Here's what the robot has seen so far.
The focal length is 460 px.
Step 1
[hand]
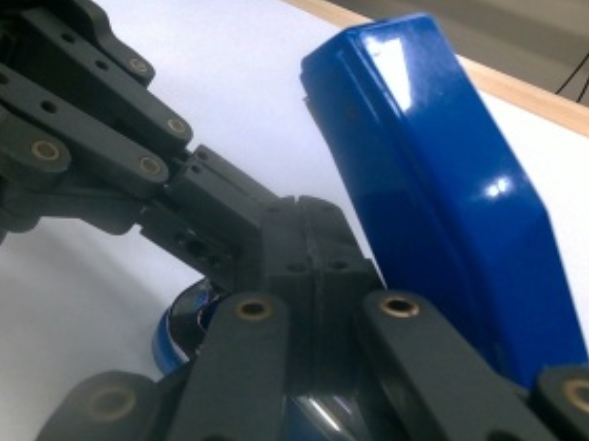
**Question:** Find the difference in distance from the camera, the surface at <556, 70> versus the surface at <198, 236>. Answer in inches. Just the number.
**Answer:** 43.6

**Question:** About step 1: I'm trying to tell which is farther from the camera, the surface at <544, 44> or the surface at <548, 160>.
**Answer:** surface at <544, 44>

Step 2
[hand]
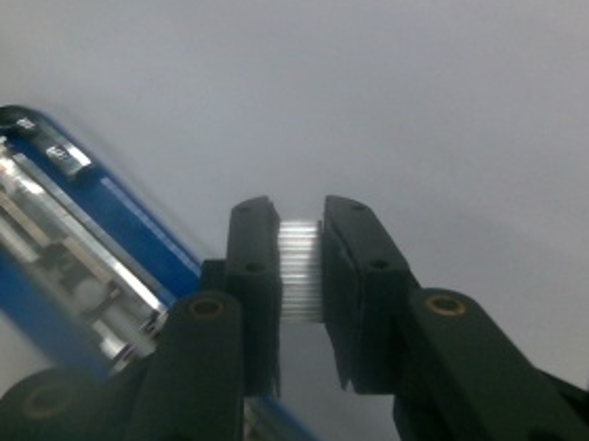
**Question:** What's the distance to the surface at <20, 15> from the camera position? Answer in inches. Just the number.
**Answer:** 7.5

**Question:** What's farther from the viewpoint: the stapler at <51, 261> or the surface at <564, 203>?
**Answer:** surface at <564, 203>

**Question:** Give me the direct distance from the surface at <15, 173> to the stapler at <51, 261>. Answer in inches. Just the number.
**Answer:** 1.4

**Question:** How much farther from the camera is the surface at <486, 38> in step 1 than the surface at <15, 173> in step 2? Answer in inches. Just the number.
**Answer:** 44.3

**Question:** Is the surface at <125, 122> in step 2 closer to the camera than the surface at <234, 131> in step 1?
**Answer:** yes

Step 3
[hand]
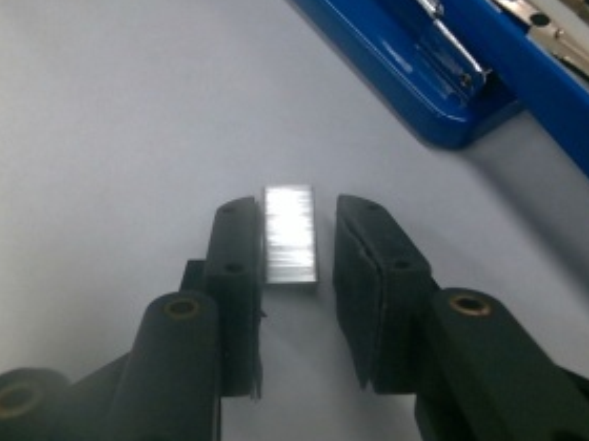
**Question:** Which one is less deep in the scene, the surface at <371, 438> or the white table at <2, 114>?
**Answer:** surface at <371, 438>

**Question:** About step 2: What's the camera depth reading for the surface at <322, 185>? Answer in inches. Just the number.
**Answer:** 6.4

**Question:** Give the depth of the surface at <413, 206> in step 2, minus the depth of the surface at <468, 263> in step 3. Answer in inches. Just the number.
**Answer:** 1.8

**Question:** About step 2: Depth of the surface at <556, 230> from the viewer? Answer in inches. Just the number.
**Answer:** 6.2

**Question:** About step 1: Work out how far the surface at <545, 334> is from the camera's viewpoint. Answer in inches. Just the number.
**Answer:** 2.8

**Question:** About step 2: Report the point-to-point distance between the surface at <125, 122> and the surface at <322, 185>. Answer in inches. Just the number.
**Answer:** 3.2

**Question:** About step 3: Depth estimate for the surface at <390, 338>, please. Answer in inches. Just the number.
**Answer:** 2.9

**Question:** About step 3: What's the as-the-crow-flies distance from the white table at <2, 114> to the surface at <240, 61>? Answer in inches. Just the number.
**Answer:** 2.8

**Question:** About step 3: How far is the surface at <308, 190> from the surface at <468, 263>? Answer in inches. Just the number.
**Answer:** 1.7

